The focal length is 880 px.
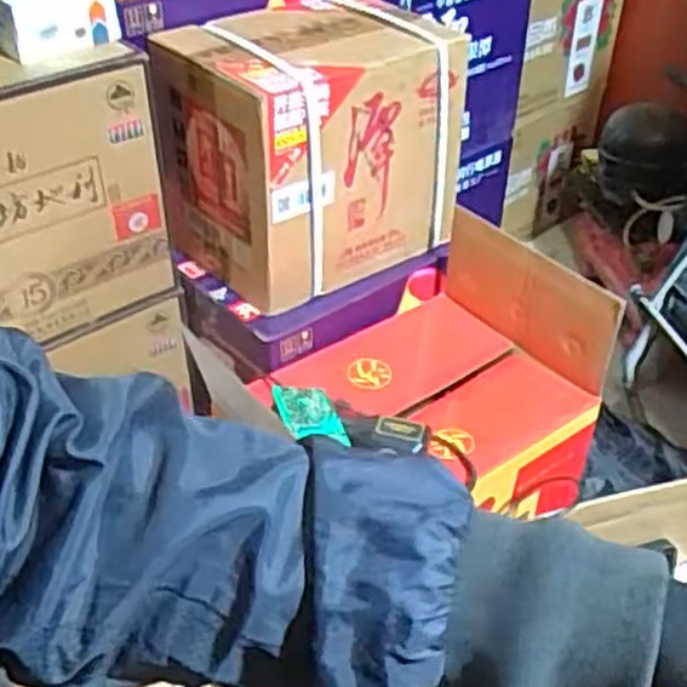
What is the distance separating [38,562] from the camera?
30.2 cm

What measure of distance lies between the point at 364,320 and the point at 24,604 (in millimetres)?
872

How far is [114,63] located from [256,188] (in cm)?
19.7

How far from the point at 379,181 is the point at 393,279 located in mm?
134

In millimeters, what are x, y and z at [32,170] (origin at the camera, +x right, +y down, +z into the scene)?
(-330, -183, 948)

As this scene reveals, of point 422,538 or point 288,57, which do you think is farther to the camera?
point 288,57

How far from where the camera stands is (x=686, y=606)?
0.290m

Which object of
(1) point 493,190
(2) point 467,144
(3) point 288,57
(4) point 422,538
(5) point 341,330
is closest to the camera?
(4) point 422,538

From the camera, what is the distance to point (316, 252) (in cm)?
107.9

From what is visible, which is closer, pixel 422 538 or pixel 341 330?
pixel 422 538

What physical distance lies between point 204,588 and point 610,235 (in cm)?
140.4

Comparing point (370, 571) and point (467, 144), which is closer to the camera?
point (370, 571)

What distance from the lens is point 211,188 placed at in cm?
107.5

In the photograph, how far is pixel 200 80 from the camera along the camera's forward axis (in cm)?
97.6

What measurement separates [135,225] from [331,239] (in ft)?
0.777

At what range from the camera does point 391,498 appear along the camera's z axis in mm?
312

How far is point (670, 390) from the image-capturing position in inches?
52.50

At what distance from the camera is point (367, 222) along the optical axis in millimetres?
1114

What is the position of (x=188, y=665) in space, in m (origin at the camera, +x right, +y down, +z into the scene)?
(-0.058, 0.121, 0.327)

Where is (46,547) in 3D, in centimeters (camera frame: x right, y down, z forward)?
(-10.2, 7.0, 30.2)

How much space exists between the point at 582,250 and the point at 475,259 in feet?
1.781

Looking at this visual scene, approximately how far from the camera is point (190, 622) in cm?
32.3

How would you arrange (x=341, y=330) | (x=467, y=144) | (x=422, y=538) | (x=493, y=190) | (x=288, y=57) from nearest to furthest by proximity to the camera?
(x=422, y=538) → (x=288, y=57) → (x=341, y=330) → (x=467, y=144) → (x=493, y=190)
